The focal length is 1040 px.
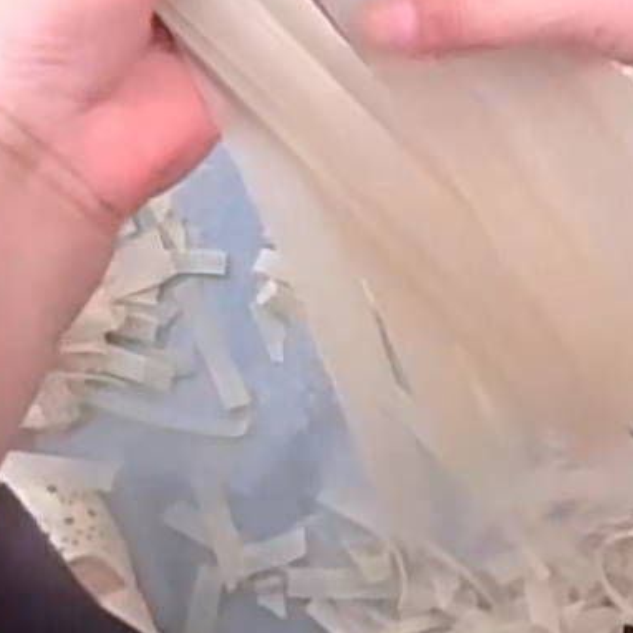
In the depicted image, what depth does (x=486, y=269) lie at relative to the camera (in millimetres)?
320

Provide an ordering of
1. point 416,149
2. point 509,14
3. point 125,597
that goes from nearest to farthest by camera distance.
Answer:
point 509,14, point 416,149, point 125,597

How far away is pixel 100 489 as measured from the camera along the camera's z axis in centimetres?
70.0

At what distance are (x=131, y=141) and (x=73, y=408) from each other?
0.464 metres

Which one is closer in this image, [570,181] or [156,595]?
[570,181]

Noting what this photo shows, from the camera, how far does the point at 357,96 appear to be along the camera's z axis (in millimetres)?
297

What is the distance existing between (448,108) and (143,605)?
0.453 metres

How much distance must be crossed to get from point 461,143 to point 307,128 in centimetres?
4.7

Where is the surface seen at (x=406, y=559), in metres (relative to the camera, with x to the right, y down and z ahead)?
(0.059, 0.152, 0.686)

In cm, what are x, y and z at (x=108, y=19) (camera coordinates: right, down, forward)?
(-5.1, -7.4, 25.5)

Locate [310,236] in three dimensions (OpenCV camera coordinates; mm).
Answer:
(-1, -25, 324)

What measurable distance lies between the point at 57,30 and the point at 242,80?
0.059 meters

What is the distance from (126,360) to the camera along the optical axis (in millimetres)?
718

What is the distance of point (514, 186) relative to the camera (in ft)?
1.026

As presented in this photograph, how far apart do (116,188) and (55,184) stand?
0.053 feet

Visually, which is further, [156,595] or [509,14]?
[156,595]

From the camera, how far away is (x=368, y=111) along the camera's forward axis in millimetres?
299

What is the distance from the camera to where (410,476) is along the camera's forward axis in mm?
685

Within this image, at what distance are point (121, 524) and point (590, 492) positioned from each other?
301 mm

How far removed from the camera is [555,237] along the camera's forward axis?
318 millimetres

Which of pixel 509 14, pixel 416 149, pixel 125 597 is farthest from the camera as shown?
pixel 125 597

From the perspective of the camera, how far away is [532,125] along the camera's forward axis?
1.009 feet

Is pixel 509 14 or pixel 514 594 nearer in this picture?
pixel 509 14
